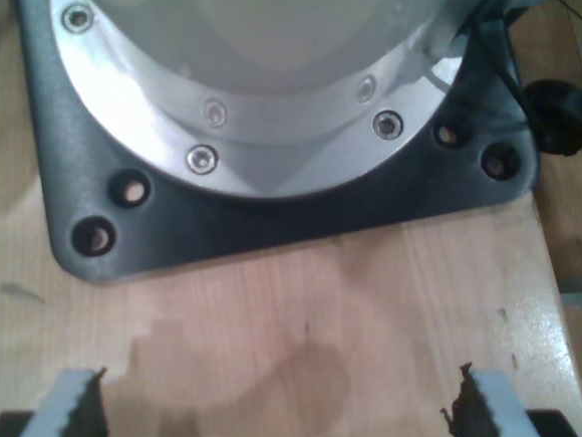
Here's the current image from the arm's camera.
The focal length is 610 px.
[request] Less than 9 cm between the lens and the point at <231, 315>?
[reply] No
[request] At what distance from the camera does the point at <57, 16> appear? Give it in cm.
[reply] The camera is 17.4 cm from the point at <57, 16>.
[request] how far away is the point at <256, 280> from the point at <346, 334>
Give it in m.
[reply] It comes to 0.031 m.
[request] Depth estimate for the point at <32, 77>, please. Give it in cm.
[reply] That's 18.1 cm.
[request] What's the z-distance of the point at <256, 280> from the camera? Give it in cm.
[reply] Close to 18.2 cm.
